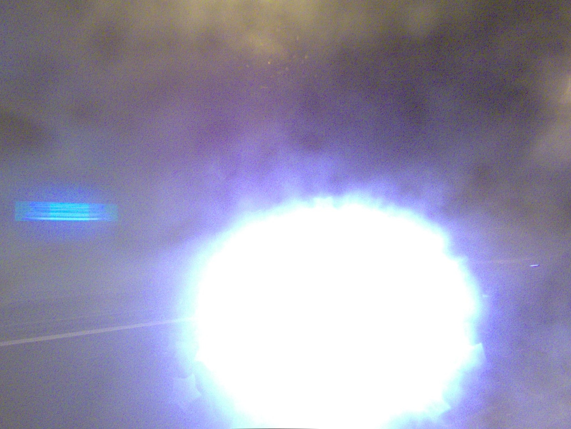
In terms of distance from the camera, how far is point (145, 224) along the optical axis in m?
6.23

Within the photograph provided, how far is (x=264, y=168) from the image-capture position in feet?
24.9

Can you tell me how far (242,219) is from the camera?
7333mm

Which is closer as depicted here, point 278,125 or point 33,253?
point 33,253

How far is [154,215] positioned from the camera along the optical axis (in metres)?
6.33

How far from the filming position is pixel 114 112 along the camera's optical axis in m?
5.93

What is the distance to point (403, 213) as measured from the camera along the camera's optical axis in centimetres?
989

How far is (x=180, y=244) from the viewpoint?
21.5 feet

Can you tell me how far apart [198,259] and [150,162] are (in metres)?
1.93

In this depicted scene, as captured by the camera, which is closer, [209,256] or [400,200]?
[209,256]

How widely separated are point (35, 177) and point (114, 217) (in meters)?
1.27

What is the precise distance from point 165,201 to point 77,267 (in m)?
1.79

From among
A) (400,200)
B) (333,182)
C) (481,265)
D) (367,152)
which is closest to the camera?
(481,265)

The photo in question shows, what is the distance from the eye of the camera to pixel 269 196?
763cm

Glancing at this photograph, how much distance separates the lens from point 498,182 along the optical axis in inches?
489

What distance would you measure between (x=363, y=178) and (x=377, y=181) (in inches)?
21.1

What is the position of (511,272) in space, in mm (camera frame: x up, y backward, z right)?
(-738, -4708, 2975)

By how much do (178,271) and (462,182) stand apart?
919 centimetres

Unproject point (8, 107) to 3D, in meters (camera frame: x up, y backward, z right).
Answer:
(1.53, -5.14, -4.13)

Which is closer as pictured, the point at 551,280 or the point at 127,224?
the point at 551,280

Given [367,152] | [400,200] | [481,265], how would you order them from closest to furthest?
1. [481,265]
2. [367,152]
3. [400,200]

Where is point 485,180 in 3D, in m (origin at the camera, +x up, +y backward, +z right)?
(1.10, -11.96, 6.69)

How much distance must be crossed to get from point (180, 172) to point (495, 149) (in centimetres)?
1049
